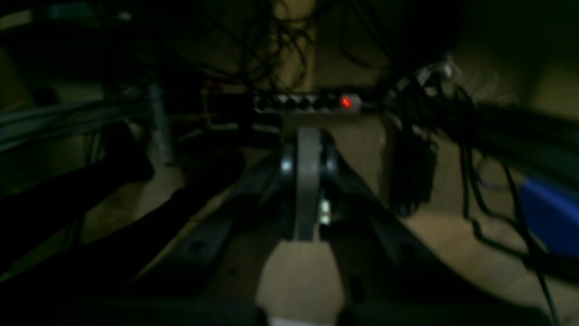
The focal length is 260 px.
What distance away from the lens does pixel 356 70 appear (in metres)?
0.768

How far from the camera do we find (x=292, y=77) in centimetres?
80.6

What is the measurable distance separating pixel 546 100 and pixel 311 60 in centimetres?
66.5

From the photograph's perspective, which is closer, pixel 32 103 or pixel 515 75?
pixel 515 75

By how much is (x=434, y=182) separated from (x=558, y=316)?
764 mm

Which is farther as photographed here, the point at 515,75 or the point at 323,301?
the point at 323,301

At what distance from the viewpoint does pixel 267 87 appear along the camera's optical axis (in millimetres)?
832

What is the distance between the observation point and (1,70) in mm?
911

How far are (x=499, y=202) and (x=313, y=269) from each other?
692mm

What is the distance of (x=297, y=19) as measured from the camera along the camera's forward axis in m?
0.753

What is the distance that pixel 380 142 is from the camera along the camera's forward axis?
33.15 inches

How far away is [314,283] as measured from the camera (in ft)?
3.447

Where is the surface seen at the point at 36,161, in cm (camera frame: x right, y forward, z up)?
(-96.0, 103.7, 0.6)

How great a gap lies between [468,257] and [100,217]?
1453 millimetres

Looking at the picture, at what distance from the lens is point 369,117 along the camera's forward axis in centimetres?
82.6

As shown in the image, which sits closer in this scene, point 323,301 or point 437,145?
point 437,145

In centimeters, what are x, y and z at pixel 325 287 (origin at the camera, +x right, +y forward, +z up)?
(14.4, 104.7, -49.7)
